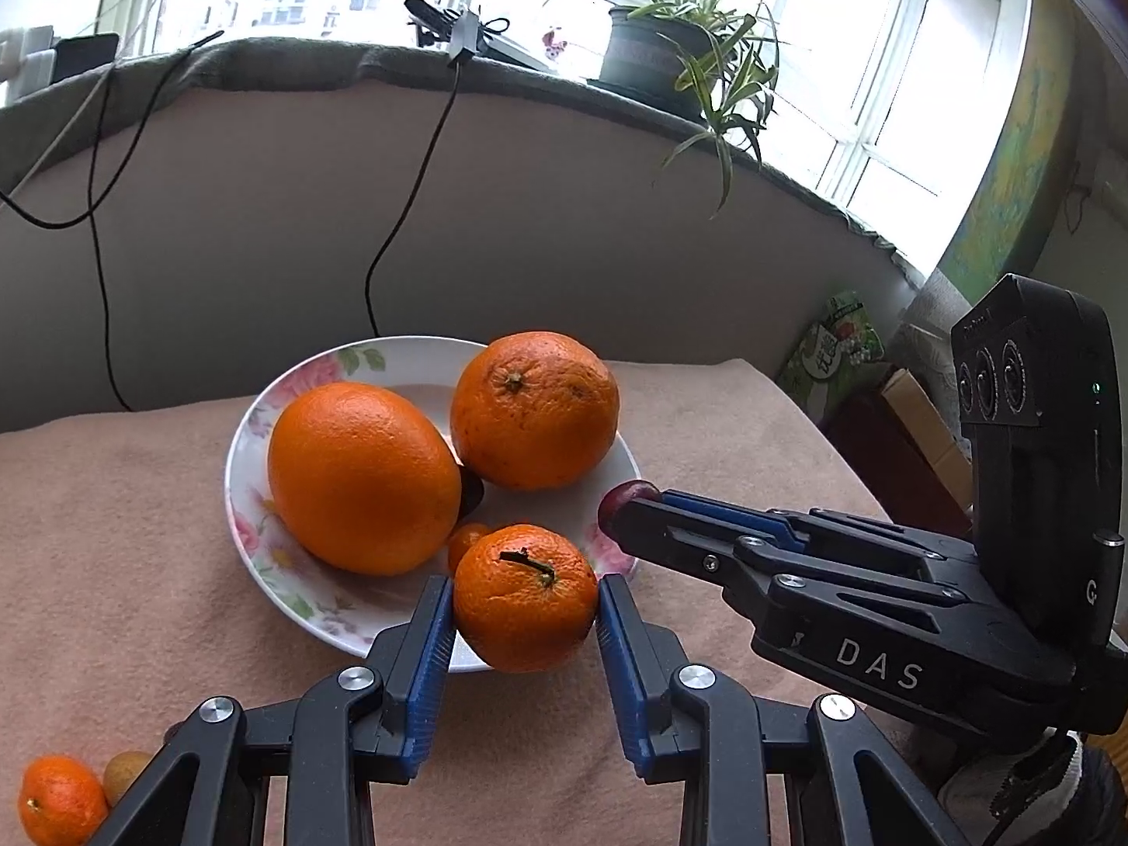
the potted plant @ [653, 66] is the destination; in depth from the camera, the stemmed mandarin @ [525, 595] goes farther
Carrying the stemmed mandarin @ [525, 595] to the flowered plate @ [319, 609] means a horizontal move to the left in the frame.
Horizontal move in the image needed to bring the potted plant @ [653, 66] to the flowered plate @ [319, 609]: left.
Pushing the potted plant @ [653, 66] to the flowered plate @ [319, 609] moves it, in depth from the camera, closer
Vertical direction in the photo, the stemmed mandarin @ [525, 595] to the potted plant @ [653, 66]: up.
In image terms, the vertical direction the potted plant @ [653, 66] must move to reach the flowered plate @ [319, 609] is down.
